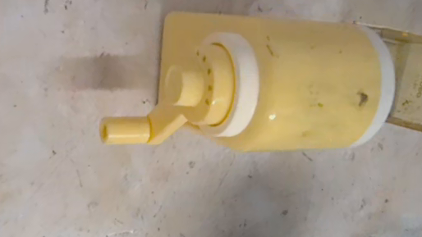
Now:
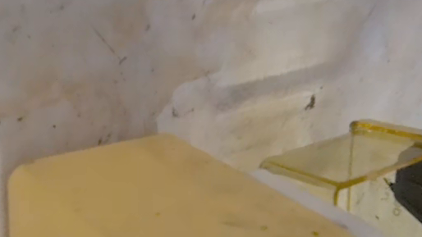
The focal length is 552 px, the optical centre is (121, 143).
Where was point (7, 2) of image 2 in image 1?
out of view
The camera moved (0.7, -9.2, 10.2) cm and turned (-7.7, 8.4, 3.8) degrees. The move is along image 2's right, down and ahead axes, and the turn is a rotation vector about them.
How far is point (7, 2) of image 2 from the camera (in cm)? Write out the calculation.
In image 1: out of view, so can't triangulate
Estimated depth ~ 12.2 cm
